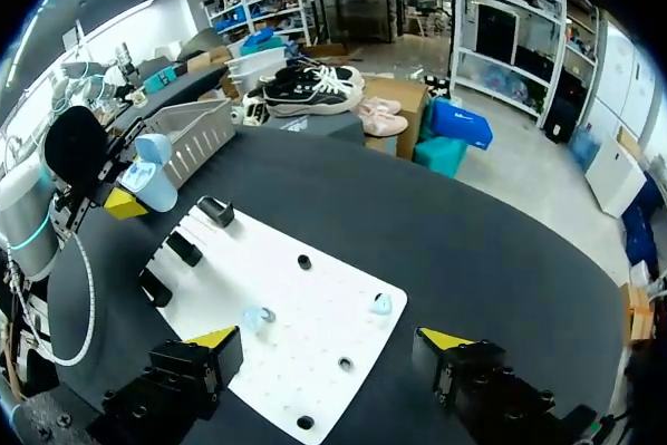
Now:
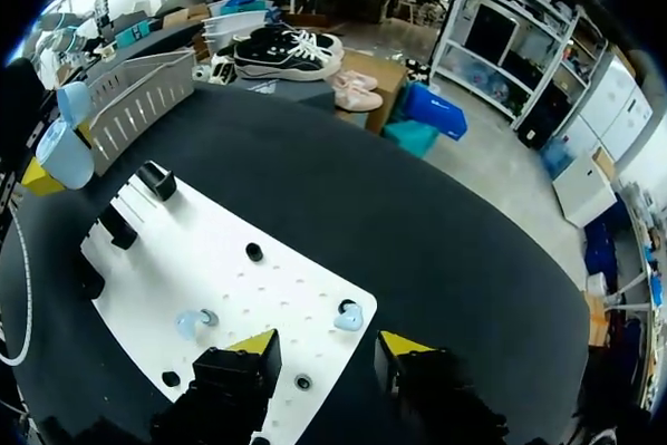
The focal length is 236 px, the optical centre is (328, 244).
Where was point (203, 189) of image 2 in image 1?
[257, 216]
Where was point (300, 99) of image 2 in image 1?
[331, 132]
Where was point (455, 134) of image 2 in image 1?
[483, 143]
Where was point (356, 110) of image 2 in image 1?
[385, 135]
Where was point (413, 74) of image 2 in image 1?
[433, 90]
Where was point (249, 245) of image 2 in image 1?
[300, 257]
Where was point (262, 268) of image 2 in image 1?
[311, 274]
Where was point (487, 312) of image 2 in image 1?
[511, 301]
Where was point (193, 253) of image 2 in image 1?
[253, 266]
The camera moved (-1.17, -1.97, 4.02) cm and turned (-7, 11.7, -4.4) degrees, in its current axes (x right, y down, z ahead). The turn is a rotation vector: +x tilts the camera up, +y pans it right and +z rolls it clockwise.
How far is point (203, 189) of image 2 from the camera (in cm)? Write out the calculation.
Same point in image 1: (257, 216)
Lens distortion: too large to triangulate
Depth ≈ 20.9 cm
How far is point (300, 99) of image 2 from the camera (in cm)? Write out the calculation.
Same point in image 1: (331, 132)
Lens distortion: too large to triangulate
Depth ≈ 49.5 cm
